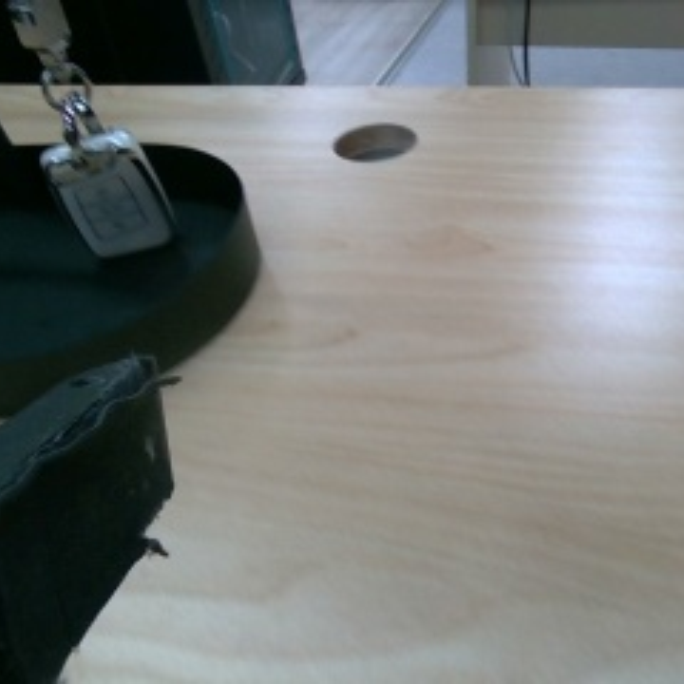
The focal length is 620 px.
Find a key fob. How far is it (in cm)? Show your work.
Location: (109, 192)
Endpoints: (82, 141), (136, 248)
Span in the image = sqrt((136 - 82)**2 + (248 - 141)**2) = 120 px
Real span ~ 5.0 cm
Distance = focal length * real span / span in the image = 620 * 5.0 / 120 = 25.8 cm
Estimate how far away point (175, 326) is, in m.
0.232
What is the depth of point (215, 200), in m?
0.307
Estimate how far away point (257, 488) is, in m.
0.195
